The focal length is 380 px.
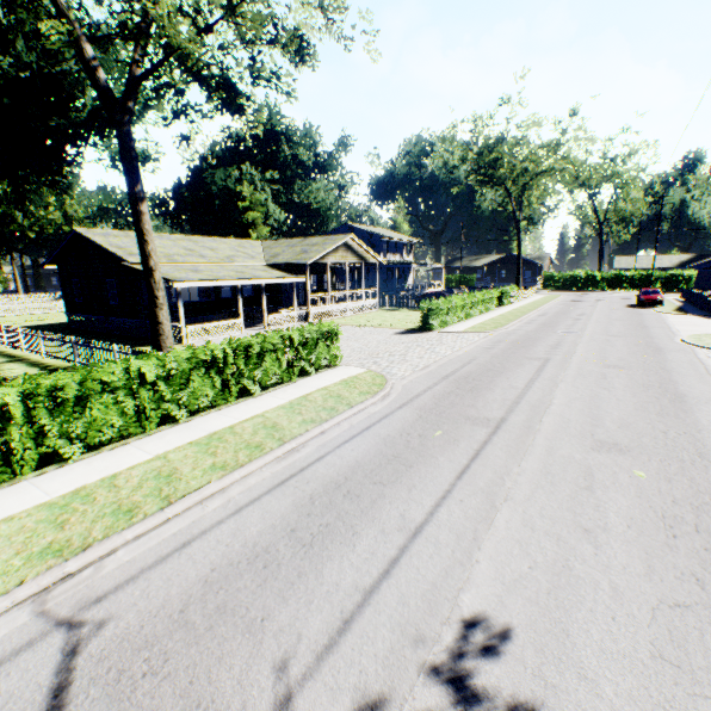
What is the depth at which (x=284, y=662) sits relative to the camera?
381cm

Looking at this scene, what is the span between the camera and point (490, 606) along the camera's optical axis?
4345 mm

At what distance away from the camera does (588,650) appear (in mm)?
3806

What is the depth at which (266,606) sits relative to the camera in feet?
14.6

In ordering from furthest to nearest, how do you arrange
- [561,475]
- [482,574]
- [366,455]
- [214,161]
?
[214,161]
[366,455]
[561,475]
[482,574]

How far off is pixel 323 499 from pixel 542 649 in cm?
367

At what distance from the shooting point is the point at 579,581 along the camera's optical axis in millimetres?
4647

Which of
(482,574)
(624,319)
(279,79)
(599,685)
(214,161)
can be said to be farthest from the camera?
(214,161)

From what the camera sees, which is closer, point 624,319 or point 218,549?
point 218,549

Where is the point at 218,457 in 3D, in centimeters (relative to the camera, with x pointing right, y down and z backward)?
(-280, 209, -789)

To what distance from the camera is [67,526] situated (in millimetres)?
5843

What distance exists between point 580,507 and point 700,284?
77.7 m

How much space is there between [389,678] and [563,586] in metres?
2.42

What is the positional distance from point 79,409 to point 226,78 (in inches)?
440

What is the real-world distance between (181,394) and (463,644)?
27.4ft

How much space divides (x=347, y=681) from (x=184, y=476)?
4.82 m

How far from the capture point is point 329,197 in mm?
59323

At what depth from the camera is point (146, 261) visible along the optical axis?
41.7ft

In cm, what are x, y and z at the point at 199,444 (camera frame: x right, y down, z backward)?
(-344, 197, -852)

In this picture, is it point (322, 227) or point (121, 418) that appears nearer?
point (121, 418)

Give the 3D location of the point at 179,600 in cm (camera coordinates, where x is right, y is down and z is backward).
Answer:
(-209, 292, -459)

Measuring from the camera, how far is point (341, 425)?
31.7 ft
